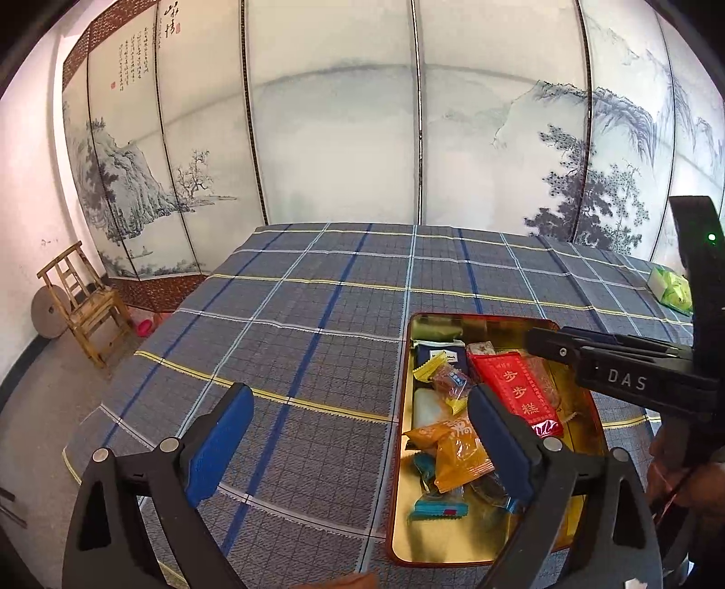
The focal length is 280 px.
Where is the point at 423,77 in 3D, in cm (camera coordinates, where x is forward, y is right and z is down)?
(52.1, 16.3, -59.4)

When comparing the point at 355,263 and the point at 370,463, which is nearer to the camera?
the point at 370,463

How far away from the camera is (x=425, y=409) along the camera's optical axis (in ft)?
0.758

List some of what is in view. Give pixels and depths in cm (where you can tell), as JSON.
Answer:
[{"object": "green packet", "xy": [672, 290]}, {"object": "painted folding screen", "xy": [340, 135], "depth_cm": 66.6}, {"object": "orange packet", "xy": [455, 451], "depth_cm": 16.4}, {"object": "small wooden chair", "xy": [86, 308]}]

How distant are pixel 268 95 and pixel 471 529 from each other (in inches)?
38.65

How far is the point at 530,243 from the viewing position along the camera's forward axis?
54.9cm

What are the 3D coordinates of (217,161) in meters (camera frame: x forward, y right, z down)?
(0.785, -0.499, -0.511)

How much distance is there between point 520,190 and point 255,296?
2.383ft

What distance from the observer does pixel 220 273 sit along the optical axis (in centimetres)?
50.1

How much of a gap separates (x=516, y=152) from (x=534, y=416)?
2.298 feet

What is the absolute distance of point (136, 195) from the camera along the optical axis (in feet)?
3.029

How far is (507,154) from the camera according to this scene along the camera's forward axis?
592 millimetres

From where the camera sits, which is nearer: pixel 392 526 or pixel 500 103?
pixel 392 526

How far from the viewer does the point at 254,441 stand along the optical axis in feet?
0.747

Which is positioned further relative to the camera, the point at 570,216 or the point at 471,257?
the point at 570,216

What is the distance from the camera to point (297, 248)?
0.562 meters

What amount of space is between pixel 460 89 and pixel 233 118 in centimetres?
68.0

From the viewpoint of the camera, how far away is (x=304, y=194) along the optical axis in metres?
0.795
